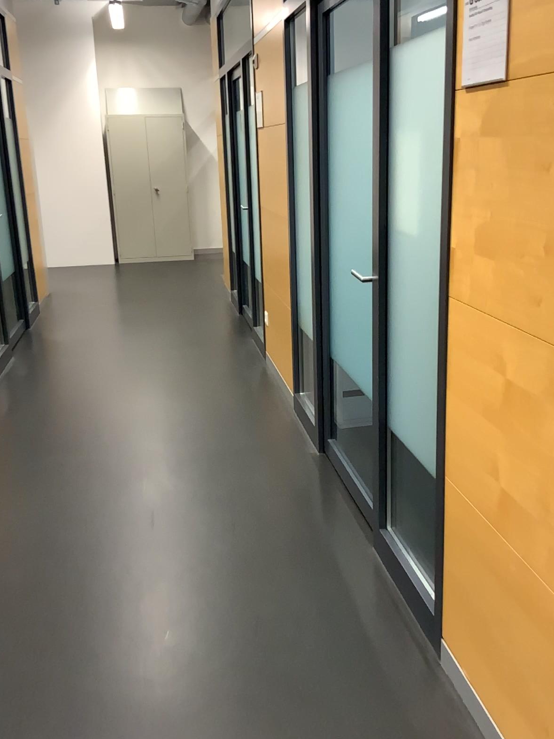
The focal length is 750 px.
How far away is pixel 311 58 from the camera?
3133 mm

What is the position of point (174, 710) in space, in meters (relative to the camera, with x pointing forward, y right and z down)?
(2.06, -0.28, 0.92)

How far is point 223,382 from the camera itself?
4.80m

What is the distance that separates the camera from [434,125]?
77.4 inches

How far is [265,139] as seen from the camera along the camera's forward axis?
4.58 metres

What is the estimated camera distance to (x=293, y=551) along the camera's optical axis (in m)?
2.81

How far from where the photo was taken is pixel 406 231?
2.17 metres

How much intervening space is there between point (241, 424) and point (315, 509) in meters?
1.05

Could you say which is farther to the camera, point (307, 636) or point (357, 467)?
point (357, 467)

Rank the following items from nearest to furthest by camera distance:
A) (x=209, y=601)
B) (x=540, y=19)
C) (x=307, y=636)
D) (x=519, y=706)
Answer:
(x=540, y=19) → (x=519, y=706) → (x=307, y=636) → (x=209, y=601)

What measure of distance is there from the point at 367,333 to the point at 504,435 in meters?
1.26

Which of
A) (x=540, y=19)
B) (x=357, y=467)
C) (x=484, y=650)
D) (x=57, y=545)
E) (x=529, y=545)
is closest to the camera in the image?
(x=540, y=19)

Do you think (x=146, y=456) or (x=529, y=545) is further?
(x=146, y=456)

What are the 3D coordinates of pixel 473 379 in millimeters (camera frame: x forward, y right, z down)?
(1803, 476, 24)

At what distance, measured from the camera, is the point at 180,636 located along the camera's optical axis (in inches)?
93.0

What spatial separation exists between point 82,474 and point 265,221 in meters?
2.08

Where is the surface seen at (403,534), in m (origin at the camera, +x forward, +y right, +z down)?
(2.89, 0.48, 0.63)

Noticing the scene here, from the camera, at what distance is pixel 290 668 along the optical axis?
7.23ft

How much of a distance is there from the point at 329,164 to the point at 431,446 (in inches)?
59.1

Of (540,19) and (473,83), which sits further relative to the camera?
(473,83)

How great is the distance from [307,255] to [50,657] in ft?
6.46

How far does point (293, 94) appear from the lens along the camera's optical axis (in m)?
3.32

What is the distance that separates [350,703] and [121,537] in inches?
48.3
